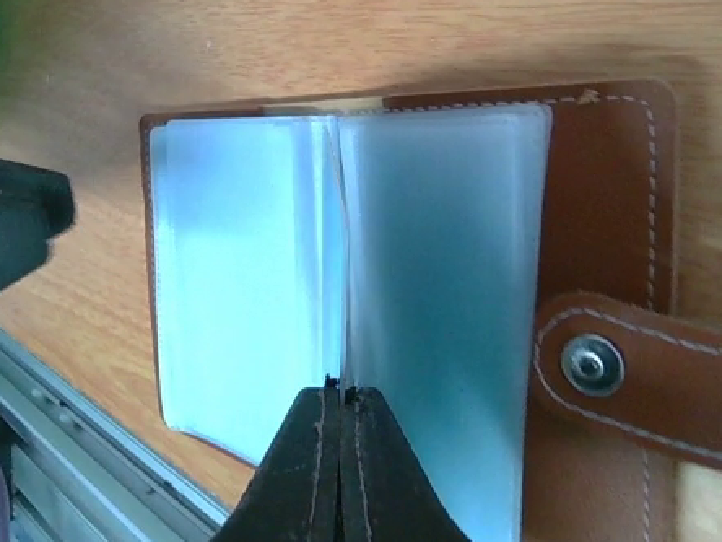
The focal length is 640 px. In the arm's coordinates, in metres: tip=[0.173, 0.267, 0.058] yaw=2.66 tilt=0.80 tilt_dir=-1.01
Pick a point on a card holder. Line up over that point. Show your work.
Card holder: at (700, 396)
Spot straight below the gripper: (435, 375)
Gap right in the image ~ 0.041 m
Gap up in the image ~ 0.004 m
Image right, in the arm's axes = (cos(yaw), sin(yaw)) = (cos(2.66), sin(2.66)) = (-0.886, 0.463)
Image up, in the arm's axes = (-sin(yaw), cos(yaw)) = (-0.463, -0.886)
Move = gap right * image right + gap up * image up = 0.041 * (-0.886, 0.463) + 0.004 * (-0.463, -0.886) = (-0.038, 0.015) m
New position = tip + move = (0.173, 0.267) + (-0.038, 0.015) = (0.135, 0.282) m
Distance to move = sqrt((-0.038)**2 + 0.015**2) = 0.041 m
Lined up to begin with (within 0.02 m)? 0.041 >= 0.02, so no
